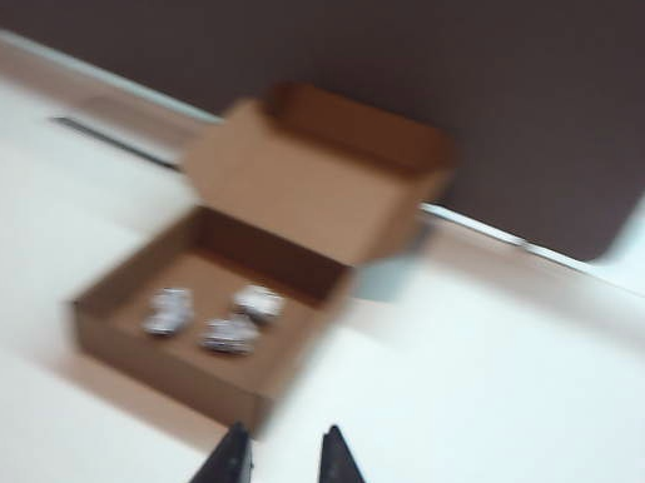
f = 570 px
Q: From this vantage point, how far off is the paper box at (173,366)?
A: about 49.0 cm
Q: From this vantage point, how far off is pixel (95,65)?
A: about 95.2 cm
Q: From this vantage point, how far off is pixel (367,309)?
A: about 64.1 cm
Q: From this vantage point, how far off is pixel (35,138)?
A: about 81.4 cm
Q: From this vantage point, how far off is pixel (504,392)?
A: about 57.7 cm
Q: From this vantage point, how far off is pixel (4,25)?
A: about 100.9 cm
